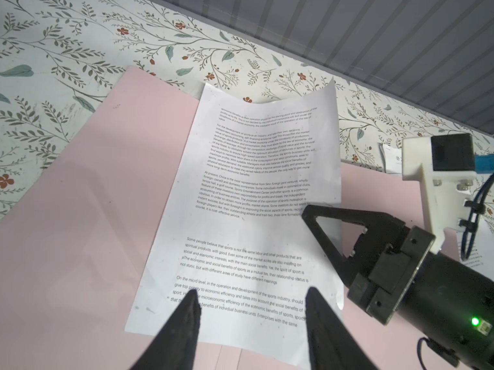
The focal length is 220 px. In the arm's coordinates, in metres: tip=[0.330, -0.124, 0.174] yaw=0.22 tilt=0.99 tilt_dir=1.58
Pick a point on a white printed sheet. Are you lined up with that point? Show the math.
White printed sheet: at (253, 190)
Going straight down, the gripper lands at: (202, 301)
Error right in the image ≈ 0.055 m
Error up in the image ≈ 0.123 m
Image right, in the arm's axes = (cos(yaw), sin(yaw)) = (cos(0.22), sin(0.22)) = (0.976, 0.218)
Image up, in the arm's axes = (-sin(yaw), cos(yaw)) = (-0.218, 0.976)
Move = error right × image right + error up × image up = 0.055 × (0.976, 0.218) + 0.123 × (-0.218, 0.976) = (0.027, 0.132) m
New position = tip + move = (0.330, -0.124) + (0.027, 0.132) = (0.357, 0.008) m
Length of the move = √(0.027² + 0.132²) = 0.135 m
Lined up (within 0.02 m)? 0.135 ≥ 0.02, so no
